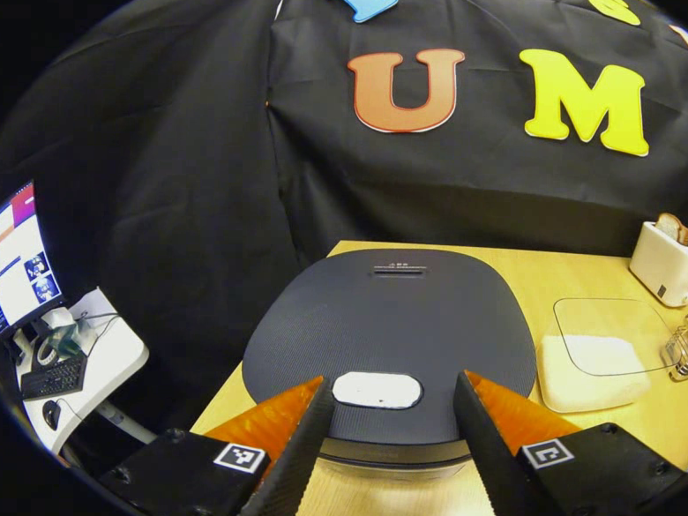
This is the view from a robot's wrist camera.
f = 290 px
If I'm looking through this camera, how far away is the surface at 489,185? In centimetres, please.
approx. 58.7 cm
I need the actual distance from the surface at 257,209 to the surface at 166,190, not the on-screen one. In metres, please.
approx. 0.300 m
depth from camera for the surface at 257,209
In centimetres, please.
approx. 83.5 cm
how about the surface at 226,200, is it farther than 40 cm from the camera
yes
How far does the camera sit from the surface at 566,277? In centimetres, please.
approx. 48.8 cm
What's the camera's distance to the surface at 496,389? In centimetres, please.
approx. 10.9 cm
